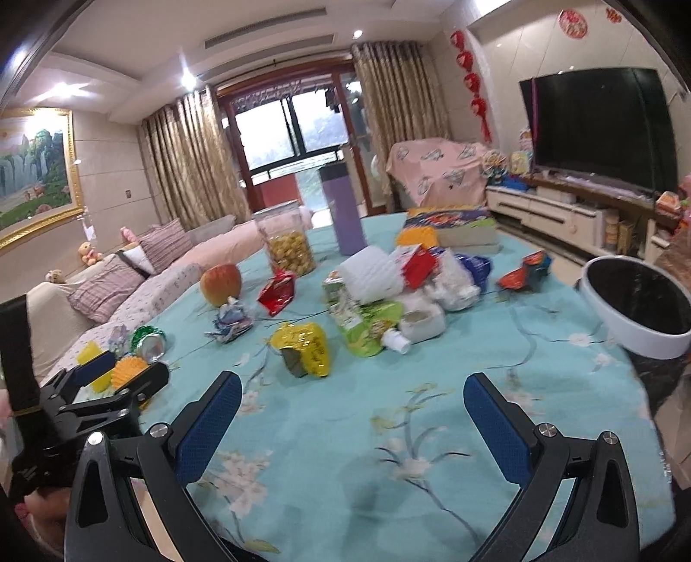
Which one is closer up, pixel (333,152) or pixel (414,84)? Should be pixel (414,84).
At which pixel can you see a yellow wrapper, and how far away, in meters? (304,348), 0.2 m
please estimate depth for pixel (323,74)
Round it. Maybe 2.1 m.
